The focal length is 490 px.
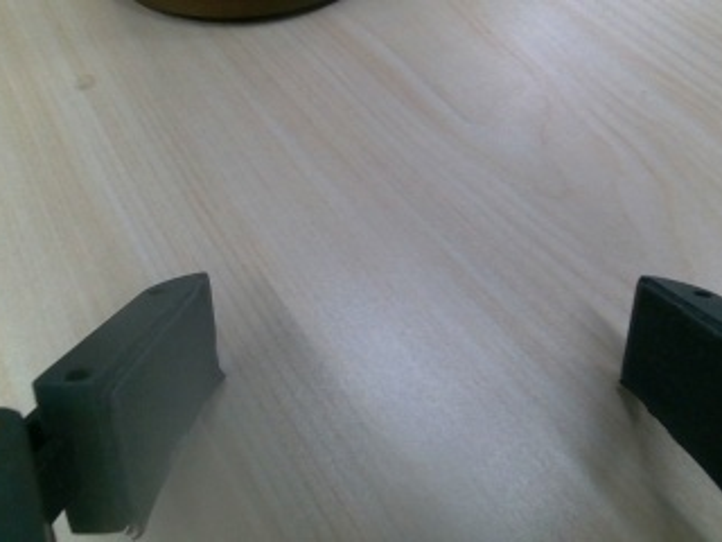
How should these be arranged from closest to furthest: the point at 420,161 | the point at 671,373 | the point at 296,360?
the point at 671,373
the point at 296,360
the point at 420,161

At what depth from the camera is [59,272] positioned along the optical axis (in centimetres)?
11.6

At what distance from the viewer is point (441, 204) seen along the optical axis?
4.78 inches

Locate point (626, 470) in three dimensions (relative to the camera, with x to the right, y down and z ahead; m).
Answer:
(0.050, 0.038, 0.091)

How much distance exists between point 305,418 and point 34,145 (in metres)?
0.11

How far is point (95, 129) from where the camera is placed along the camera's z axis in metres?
0.14

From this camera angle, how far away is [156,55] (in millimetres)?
151

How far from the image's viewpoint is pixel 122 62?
0.492 feet

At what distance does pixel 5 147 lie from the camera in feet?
0.44

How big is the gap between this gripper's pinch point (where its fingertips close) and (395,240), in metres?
0.01

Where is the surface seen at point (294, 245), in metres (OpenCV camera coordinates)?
(-0.016, -0.006, 0.117)

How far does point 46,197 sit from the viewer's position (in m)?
0.13

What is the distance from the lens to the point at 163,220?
0.12 m

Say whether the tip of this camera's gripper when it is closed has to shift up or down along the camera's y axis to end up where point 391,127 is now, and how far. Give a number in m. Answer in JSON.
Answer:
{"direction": "up", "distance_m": 0.046}

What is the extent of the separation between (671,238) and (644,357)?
1.88 inches

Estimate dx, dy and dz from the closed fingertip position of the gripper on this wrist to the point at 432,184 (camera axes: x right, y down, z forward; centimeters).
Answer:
(0.6, -2.9, 1.2)

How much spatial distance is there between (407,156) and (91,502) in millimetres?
100

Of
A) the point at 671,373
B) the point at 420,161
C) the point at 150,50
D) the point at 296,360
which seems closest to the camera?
the point at 671,373

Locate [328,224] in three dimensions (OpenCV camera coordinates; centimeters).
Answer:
(-0.8, -1.1, 12.0)

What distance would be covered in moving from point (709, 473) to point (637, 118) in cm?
9.9

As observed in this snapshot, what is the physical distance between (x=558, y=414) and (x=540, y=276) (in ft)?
0.10

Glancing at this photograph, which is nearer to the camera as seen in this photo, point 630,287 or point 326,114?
point 630,287

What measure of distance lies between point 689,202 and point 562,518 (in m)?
0.08

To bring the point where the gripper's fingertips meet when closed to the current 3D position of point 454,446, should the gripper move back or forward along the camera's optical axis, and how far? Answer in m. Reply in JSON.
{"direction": "back", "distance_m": 0.018}

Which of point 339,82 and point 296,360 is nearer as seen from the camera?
point 296,360

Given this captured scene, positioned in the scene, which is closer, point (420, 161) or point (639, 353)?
point (639, 353)

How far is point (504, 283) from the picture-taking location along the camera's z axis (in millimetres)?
110
